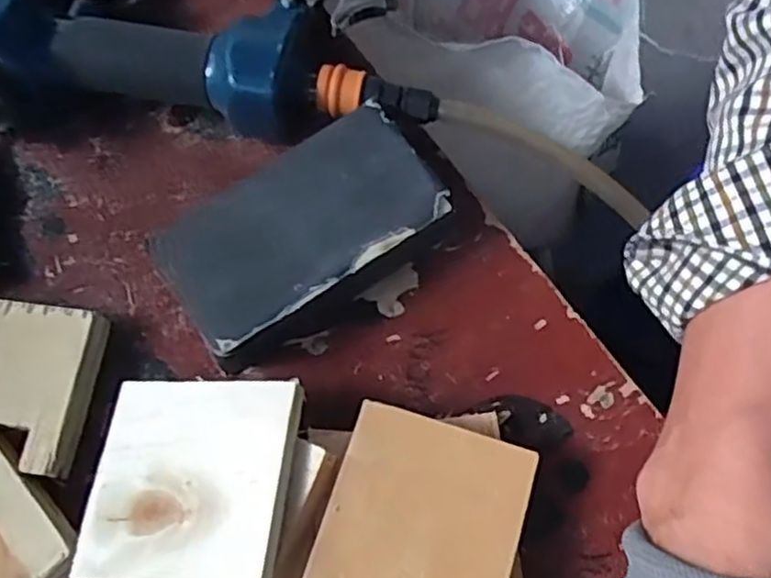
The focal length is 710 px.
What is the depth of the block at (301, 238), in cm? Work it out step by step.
Endpoints: (186, 313), (425, 161)
True size ≈ 14.4 cm
Apparent size = √((425 − 186)² + (313 − 161)²) = 283 px
Distance from the camera = focal length × true size ÷ apparent size = 710 × 14.4 ÷ 283 = 36.1 cm
